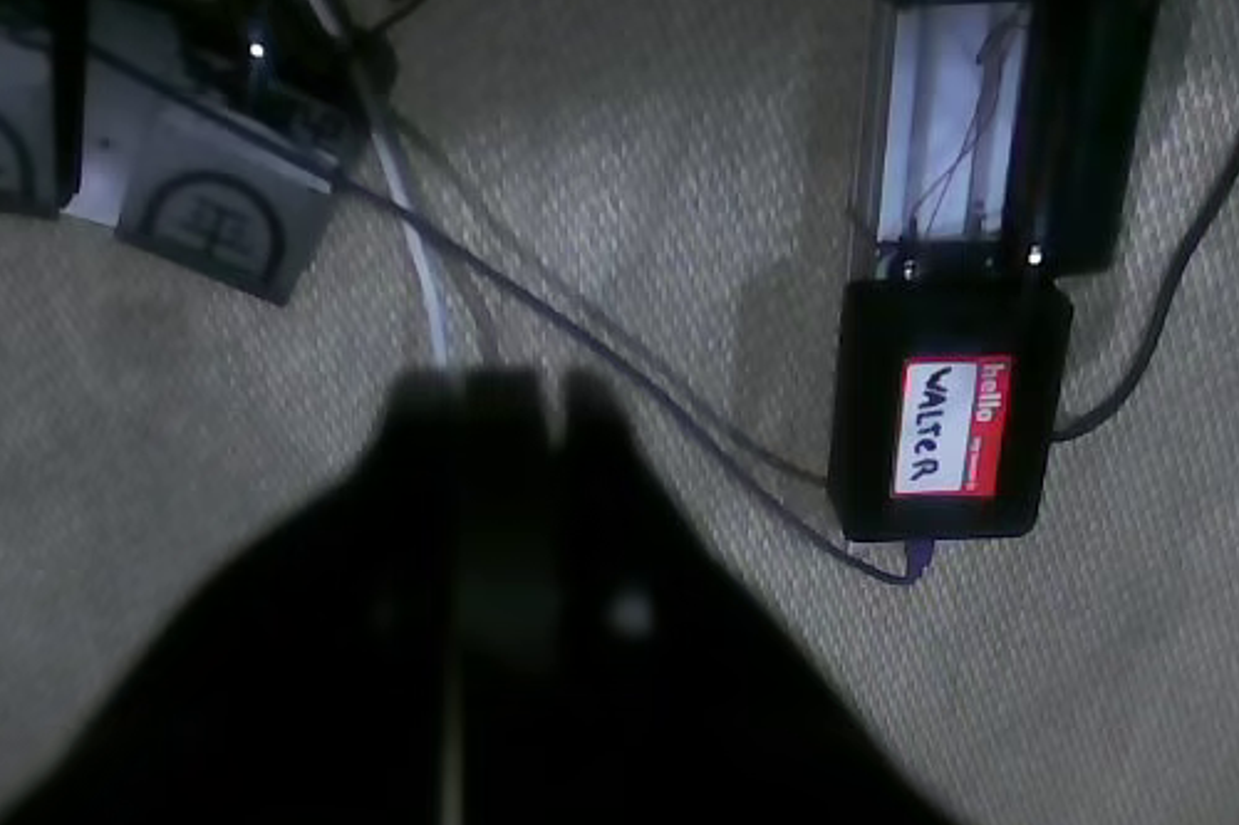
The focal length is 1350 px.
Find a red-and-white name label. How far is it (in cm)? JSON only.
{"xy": [947, 417], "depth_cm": 68.5}
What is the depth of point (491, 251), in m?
0.707
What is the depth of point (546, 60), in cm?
65.6
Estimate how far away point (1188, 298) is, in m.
0.719
